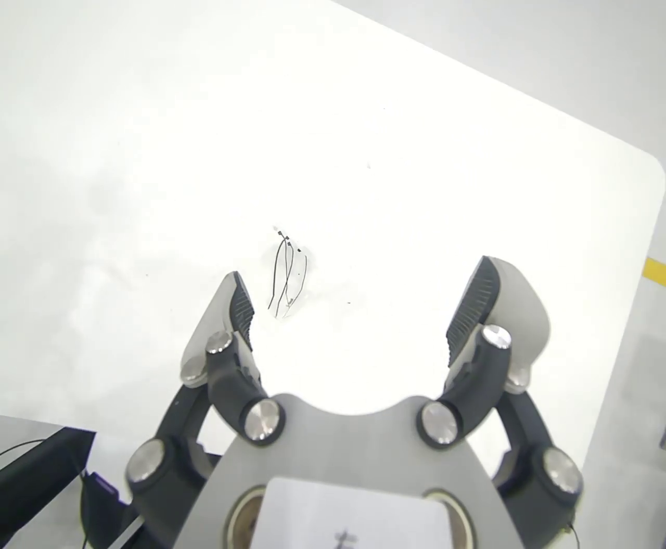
sensor-to-point column 607, row 250 distance (meters): 0.365
depth of point column 568, row 252 (meters): 0.356
camera-to-point column 533, row 226 distance (meters): 0.347
point column 338, row 374 z-depth (meters): 0.311
far object point column 197, row 369 vs point column 334, row 316: point column 334, row 316
point column 243, row 94 to point column 607, row 250 dist (meters): 0.575
line length point column 334, row 316 to point column 338, row 374 (meters): 0.080
point column 243, row 94 observed depth (meters): 0.288
